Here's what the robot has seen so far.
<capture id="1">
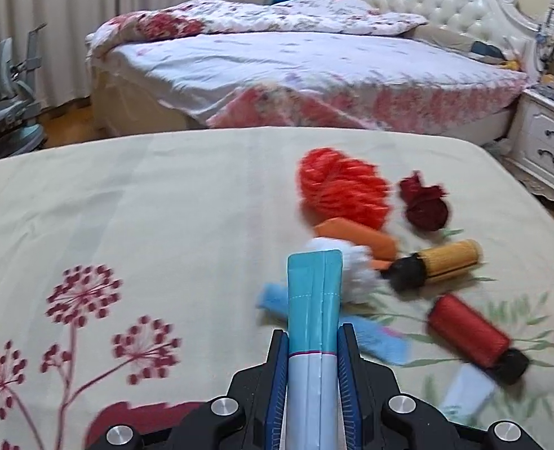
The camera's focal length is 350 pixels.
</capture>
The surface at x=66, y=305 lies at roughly 19 centimeters from the camera.
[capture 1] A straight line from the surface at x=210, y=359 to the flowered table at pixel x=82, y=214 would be 18 centimeters long.
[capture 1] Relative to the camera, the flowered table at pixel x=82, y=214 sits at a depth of 26 centimeters.
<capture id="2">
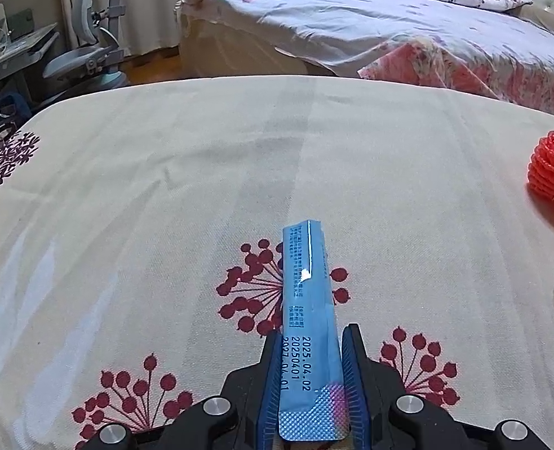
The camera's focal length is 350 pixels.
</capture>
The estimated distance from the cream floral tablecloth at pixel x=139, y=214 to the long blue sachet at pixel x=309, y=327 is 12 centimeters.
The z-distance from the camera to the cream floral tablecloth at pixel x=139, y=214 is 18 centimeters.
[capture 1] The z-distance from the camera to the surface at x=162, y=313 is 19 centimeters.
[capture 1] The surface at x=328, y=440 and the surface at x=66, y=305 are 18 centimeters apart.
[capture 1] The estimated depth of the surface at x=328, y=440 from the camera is 9 centimeters.
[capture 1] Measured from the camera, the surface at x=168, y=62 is 80 centimeters away.
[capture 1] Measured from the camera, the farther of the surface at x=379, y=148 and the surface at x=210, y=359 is the surface at x=379, y=148.
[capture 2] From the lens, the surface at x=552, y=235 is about 16 centimeters away.
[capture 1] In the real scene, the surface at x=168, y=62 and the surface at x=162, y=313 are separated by 80 centimeters, point to point.
